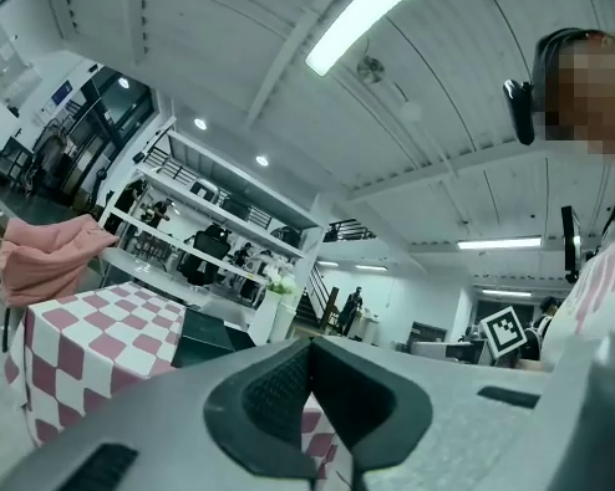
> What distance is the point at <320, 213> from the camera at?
2.84 m
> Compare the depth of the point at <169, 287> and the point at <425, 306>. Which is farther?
The point at <425, 306>
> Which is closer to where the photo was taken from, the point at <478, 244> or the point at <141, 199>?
The point at <141, 199>
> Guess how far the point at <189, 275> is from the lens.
2.26 m
